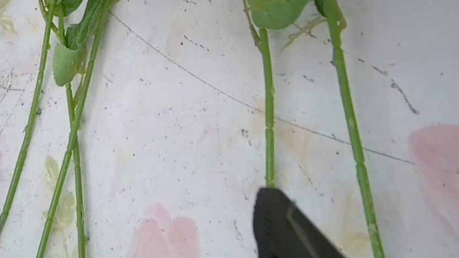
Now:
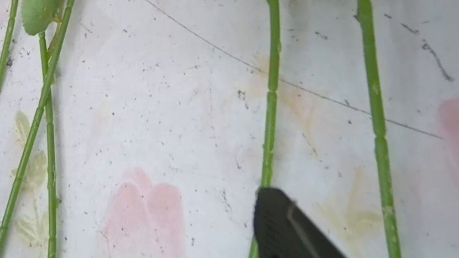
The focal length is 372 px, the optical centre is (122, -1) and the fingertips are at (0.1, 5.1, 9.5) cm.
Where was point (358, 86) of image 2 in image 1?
[340, 121]
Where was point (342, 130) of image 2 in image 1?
[332, 160]
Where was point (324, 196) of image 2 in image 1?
[320, 220]
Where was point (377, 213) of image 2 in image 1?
[365, 232]
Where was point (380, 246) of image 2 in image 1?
out of view
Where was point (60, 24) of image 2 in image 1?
[84, 75]
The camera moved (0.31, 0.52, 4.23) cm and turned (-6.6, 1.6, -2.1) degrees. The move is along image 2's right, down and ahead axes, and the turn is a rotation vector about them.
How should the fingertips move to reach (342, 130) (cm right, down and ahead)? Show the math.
In image 1: (332, 160)
Lens distortion: small
With the camera's turn undone = (332, 160) rotated by (6.6, -1.6, 2.1) degrees = (305, 116)
Disparity in x = 305 - 342 = -37 px
Pixels from centre = 305 - 122 = 183 px
Depth = (focal length × move right - pixels from centre × move ahead) / disparity = (372 × 0.31 - 183 × 4.23) / (-37) = (115.32 - 774.09) / (-37) = -658.77 / (-37) = 17.8 cm
Right of the camera ≈ 10.6 cm
Down from the camera ≈ 5.9 cm
From the fingertips = (right, down, depth) - fingertips = (10.6, 5.9, 17.8) - (0.1, 5.1, 9.5) = (10.5, 0.8, 8.3) cm
Would closing now pinch that exact spot? no
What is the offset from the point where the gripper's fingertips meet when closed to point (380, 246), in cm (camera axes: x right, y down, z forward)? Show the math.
In image 1: out of view, so can't triangulate
Estimated depth ≈ 16.9 cm
Right of the camera ≈ 11.8 cm
Down from the camera ≈ 10.5 cm
From the fingertips = (right, down, depth) - fingertips = (11.8, 10.5, 16.9) - (0.1, 5.1, 9.5) = (11.7, 5.4, 7.4) cm
Would closing now pinch that exact spot? no
